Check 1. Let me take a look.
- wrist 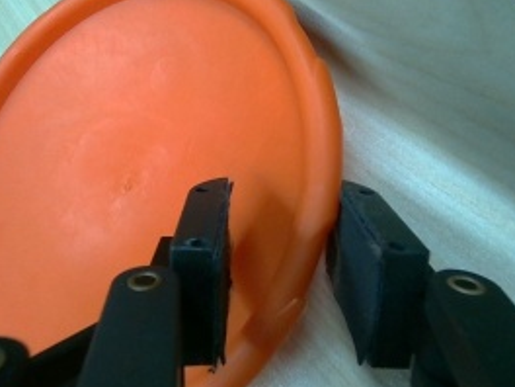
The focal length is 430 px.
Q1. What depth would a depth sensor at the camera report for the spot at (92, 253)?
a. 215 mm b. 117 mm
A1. b. 117 mm

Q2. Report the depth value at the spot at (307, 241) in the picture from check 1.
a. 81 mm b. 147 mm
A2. a. 81 mm

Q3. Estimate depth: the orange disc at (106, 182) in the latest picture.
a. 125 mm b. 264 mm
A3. a. 125 mm

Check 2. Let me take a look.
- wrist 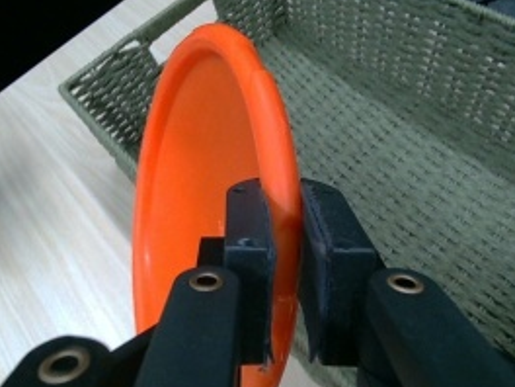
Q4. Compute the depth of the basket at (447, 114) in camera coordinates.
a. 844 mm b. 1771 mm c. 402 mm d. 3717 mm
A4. c. 402 mm

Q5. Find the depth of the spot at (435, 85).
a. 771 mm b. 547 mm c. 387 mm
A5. c. 387 mm

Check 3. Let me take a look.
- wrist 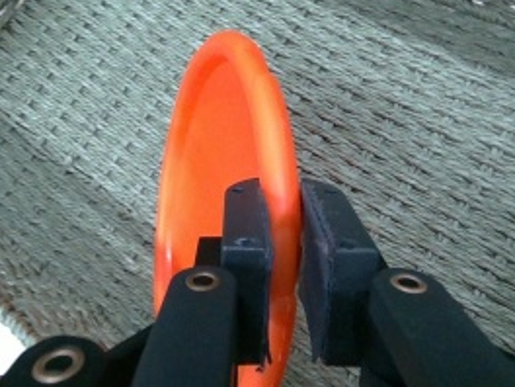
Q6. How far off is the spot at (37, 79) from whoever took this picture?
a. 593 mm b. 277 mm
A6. b. 277 mm

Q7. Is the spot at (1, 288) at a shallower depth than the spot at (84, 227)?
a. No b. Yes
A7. b. Yes

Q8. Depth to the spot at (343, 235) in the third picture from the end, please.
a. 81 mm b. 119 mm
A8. a. 81 mm

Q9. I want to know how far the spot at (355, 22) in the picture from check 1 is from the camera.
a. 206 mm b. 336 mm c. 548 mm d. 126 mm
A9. d. 126 mm

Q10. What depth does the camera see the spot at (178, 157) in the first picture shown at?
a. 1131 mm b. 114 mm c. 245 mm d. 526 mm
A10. b. 114 mm

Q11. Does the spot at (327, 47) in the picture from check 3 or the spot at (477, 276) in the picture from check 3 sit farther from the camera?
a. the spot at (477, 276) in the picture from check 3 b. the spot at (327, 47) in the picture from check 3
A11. b. the spot at (327, 47) in the picture from check 3

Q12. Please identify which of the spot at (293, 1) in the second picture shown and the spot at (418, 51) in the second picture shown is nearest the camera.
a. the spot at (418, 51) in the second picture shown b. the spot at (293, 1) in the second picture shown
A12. a. the spot at (418, 51) in the second picture shown

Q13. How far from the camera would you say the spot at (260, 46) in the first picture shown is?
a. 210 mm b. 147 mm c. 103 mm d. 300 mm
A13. c. 103 mm

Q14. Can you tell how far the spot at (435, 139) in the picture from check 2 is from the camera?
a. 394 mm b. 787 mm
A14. a. 394 mm

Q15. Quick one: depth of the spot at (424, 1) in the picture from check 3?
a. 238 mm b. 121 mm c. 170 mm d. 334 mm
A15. a. 238 mm

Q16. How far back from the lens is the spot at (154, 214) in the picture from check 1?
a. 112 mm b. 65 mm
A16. a. 112 mm

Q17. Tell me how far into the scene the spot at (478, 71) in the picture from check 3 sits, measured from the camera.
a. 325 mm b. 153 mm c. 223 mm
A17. c. 223 mm

